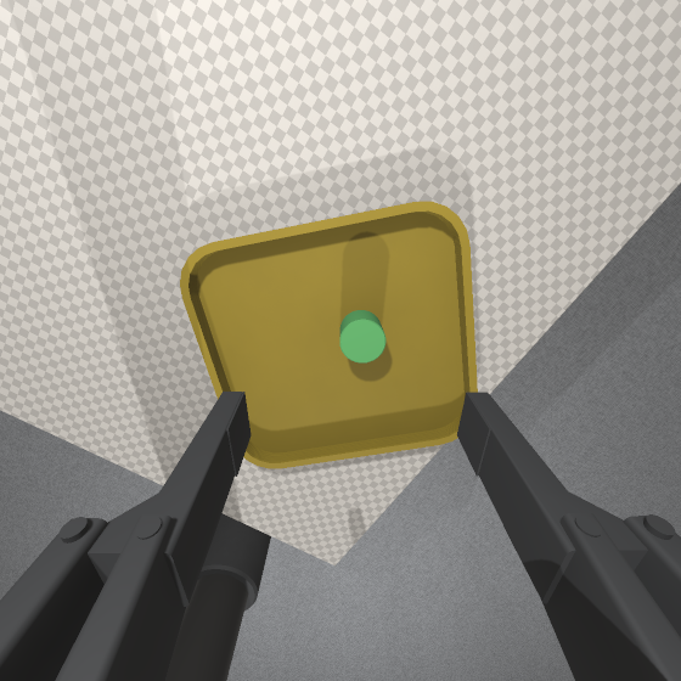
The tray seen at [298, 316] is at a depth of 11.6 in.
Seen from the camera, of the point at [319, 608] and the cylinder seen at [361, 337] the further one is the point at [319, 608].
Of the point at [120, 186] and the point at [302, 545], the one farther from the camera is the point at [302, 545].
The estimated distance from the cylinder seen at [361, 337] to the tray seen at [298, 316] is 2.6 in.
